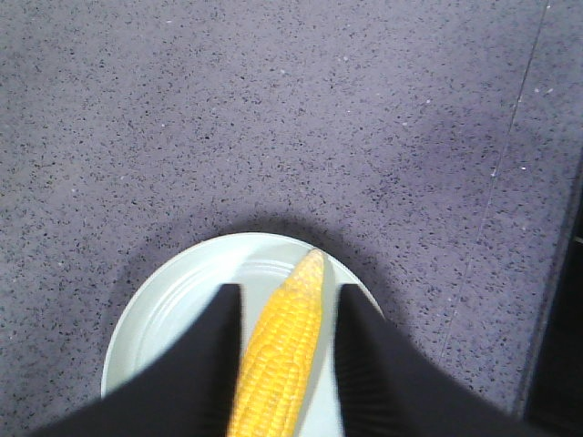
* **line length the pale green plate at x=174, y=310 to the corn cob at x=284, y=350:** 9.3 cm
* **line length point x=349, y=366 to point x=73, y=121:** 35.7 cm
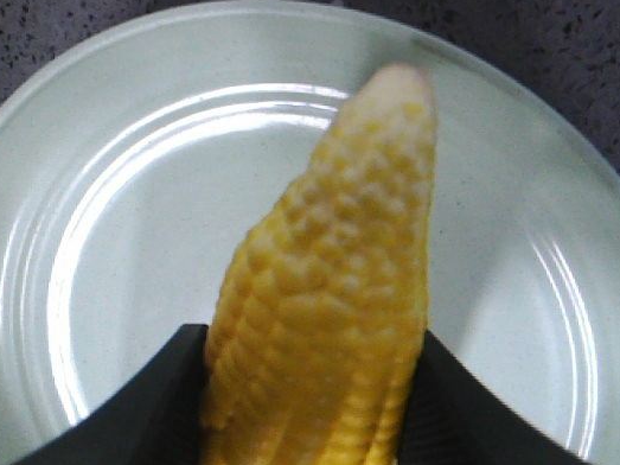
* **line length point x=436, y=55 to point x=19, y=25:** 12.1 cm
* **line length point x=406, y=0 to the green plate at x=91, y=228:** 10.7 cm
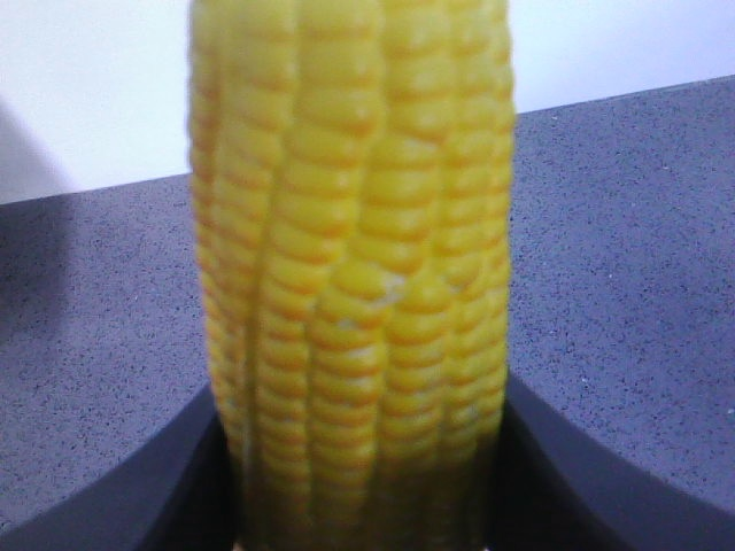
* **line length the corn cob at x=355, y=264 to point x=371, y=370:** 1.6 cm
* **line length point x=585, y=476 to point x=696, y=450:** 37.5 cm
